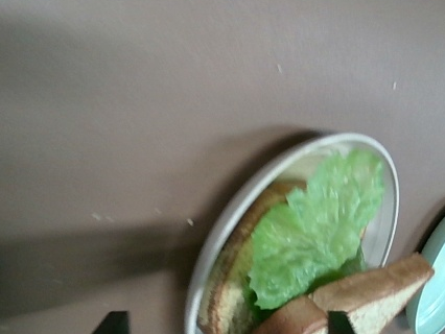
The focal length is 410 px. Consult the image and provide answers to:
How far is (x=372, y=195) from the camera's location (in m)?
0.256

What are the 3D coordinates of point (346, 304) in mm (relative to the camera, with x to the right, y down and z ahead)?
(74, 82, 234)

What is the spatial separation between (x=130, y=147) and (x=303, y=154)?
0.096m

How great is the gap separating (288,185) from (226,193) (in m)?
0.037

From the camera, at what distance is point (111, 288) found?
209 millimetres

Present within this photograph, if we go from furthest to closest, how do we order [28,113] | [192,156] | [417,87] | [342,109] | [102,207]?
[417,87] > [342,109] > [192,156] > [102,207] > [28,113]

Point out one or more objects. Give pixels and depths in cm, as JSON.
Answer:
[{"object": "top slice", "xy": [356, 310], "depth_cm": 23.7}]

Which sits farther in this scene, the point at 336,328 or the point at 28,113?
the point at 28,113

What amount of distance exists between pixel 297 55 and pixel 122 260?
0.149 m

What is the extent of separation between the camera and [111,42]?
169 mm

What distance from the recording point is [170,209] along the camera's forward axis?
0.707 ft

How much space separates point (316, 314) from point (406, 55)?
0.679ft

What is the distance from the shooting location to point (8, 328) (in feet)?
0.600

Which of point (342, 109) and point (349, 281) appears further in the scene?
point (342, 109)

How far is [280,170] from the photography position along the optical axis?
21.6cm

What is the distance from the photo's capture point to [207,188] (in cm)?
22.6

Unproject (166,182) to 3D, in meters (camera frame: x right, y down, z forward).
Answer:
(-0.028, 0.008, 0.208)

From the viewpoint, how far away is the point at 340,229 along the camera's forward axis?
9.78 inches
